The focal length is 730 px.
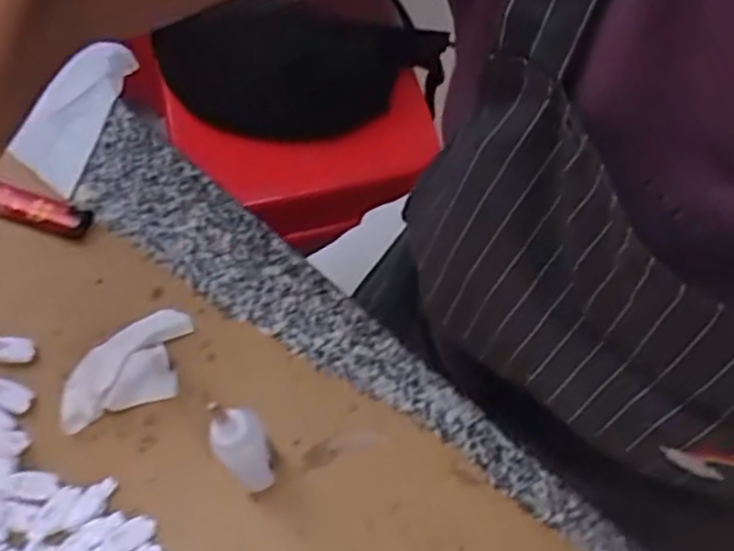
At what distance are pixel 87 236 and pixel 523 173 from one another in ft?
0.891

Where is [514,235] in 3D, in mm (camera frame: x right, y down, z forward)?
(57, -15, 282)

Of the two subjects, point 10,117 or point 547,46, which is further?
point 10,117

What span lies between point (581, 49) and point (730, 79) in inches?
1.85

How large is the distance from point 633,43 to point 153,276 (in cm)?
29.5

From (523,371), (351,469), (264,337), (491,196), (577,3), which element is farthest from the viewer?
(264,337)

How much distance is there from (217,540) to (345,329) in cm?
12.4

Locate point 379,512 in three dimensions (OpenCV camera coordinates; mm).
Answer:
(6, 112, 348)

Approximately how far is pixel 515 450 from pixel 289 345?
12.9cm

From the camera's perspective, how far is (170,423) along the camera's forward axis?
371 mm

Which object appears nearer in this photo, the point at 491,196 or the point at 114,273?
the point at 491,196

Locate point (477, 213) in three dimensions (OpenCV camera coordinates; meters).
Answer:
(0.043, -0.024, 0.287)

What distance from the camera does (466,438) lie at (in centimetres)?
36.7

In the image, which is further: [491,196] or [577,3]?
[491,196]

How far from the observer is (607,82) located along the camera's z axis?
22.5cm

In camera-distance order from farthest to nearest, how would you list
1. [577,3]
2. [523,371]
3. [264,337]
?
1. [264,337]
2. [523,371]
3. [577,3]

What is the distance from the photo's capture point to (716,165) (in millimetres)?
214

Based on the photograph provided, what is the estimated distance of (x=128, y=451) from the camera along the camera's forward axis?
363 mm

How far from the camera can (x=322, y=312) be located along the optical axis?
40.3 centimetres

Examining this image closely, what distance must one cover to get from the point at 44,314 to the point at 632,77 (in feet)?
1.071

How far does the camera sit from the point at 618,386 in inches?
11.16

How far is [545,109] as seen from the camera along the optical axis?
0.810 ft

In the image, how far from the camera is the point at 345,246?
580mm
